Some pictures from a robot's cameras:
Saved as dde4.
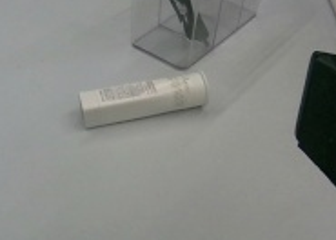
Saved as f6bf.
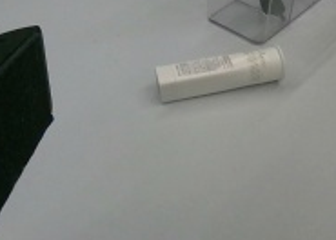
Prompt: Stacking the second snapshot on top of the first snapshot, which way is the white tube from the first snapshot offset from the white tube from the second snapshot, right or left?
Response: Left.

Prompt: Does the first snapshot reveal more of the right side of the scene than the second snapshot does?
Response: Yes.

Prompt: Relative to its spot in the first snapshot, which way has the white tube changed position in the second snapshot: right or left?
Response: Right.

